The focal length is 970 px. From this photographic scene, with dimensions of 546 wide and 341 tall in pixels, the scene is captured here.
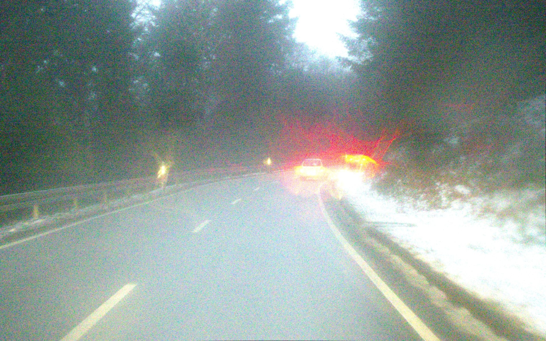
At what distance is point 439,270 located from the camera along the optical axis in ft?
42.9

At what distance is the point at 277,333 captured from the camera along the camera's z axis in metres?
8.59

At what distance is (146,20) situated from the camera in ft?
193

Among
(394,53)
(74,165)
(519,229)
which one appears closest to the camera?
(519,229)

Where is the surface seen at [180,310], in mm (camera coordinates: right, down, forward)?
(-913, 1435, 9790)

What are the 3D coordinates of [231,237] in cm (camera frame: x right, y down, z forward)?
(-77, 138, 1909)

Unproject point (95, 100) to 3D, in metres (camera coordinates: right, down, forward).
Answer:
(-9.90, -3.74, 54.79)

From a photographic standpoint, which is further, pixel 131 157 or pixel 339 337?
pixel 131 157

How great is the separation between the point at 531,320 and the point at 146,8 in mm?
50251

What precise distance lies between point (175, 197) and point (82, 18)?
23597mm

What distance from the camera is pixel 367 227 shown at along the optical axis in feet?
72.7

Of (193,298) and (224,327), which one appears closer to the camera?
(224,327)

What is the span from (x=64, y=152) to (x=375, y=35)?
18.9 meters

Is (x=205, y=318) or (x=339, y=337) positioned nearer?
(x=339, y=337)

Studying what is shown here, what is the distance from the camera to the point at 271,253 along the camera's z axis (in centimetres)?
1569

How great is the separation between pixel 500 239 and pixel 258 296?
837cm

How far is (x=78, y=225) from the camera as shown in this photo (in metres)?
21.5

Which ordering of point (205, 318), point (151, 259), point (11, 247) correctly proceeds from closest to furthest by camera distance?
1. point (205, 318)
2. point (151, 259)
3. point (11, 247)

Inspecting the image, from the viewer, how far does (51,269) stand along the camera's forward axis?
13.4 meters

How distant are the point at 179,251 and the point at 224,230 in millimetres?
4849

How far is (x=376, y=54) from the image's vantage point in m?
53.6

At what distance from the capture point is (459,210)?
24.0 meters

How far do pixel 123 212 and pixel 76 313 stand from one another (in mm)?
17556
